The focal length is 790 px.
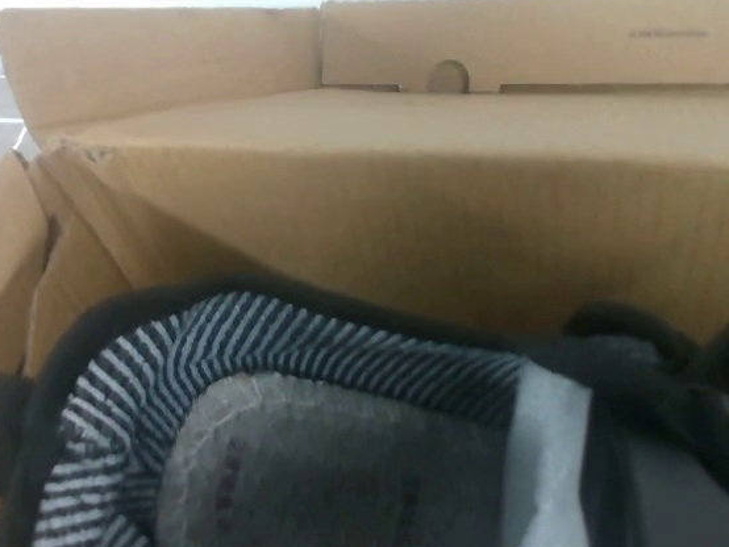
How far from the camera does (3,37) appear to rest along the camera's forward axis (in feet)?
0.671

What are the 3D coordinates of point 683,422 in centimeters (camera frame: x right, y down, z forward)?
(3.9, 1.8, 9.8)

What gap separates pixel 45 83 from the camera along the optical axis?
21.6cm

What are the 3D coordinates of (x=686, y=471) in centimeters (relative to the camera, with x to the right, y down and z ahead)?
(3.4, 2.1, 8.4)

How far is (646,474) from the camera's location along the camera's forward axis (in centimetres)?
8.5

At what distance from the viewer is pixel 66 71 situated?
22.2 centimetres

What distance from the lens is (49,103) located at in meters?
0.217

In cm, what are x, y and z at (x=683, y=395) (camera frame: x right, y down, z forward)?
(4.3, 1.6, 10.8)

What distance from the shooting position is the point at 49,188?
8.36 inches

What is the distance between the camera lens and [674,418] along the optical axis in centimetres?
9.9

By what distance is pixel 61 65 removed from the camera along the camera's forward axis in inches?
8.68

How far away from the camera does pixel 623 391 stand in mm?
110
